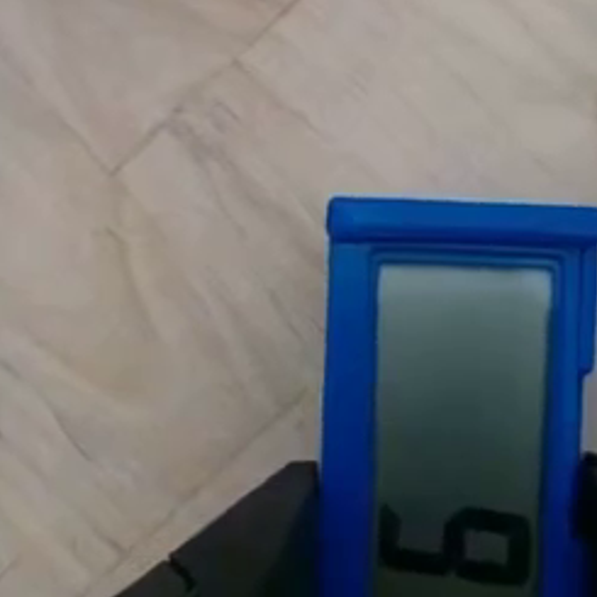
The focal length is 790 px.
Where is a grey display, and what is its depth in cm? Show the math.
Location: (464, 315)
Edges: (377, 448), (543, 454)
Size in pixels = √((543 - 377)² + (454 - 448)²) = 166 px
True size ≈ 1.9 cm
Distance from the camera = focal length · true size / size in pixels = 790 · 1.9 / 166 = 9.0 cm
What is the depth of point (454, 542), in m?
0.093
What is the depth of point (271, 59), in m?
0.095
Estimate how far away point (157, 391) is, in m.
0.097
